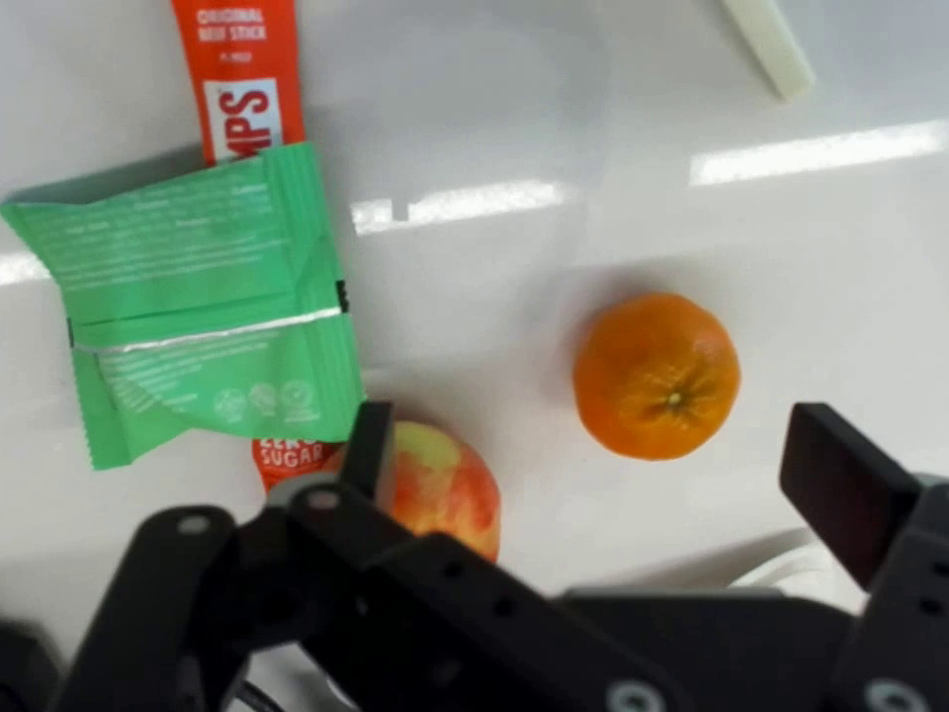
(1) 100 mm of clearance, enough for the round clementine near (657, 362)? Yes or no?
Solution: Yes
(2) The round clementine near (657, 362) is how far from the camera?
Solution: The round clementine near (657, 362) lies at roughly 218 mm from the camera.
(3) Which one is more distant from the lens: the red stick packet near (235, 31) or the apple near (447, 500)?
Solution: Of the red stick packet near (235, 31) and the apple near (447, 500), the one sitting further away is the apple.
